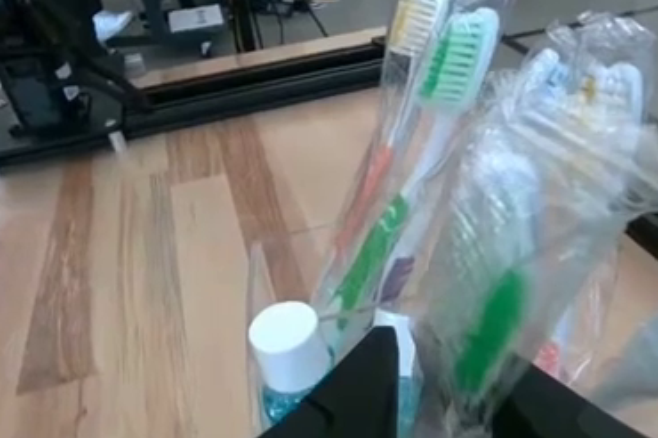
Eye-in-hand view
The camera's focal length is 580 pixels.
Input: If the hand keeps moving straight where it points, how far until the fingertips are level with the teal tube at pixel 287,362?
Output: 0.059 m.
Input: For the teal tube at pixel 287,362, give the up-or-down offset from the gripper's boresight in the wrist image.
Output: Down: 0.039 m.
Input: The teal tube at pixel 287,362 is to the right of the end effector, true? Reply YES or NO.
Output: NO.
